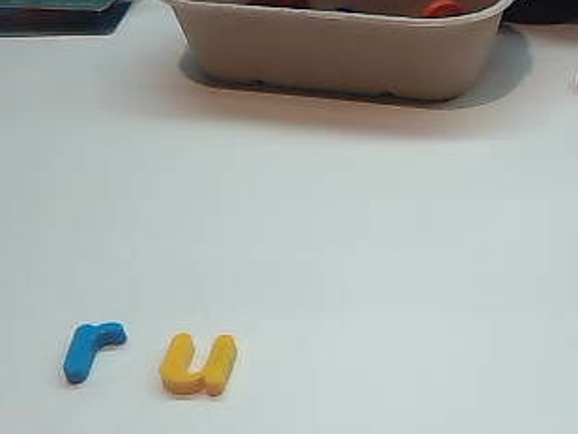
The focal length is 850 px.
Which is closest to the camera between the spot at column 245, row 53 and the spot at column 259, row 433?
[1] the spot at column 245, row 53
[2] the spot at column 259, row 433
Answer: 2
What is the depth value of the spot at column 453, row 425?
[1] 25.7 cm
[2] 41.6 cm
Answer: 1
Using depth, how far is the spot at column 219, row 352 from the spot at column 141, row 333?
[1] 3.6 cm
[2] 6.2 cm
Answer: 1
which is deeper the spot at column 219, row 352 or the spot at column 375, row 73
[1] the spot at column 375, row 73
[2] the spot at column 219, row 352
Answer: 1
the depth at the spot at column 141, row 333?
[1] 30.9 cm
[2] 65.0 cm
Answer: 1
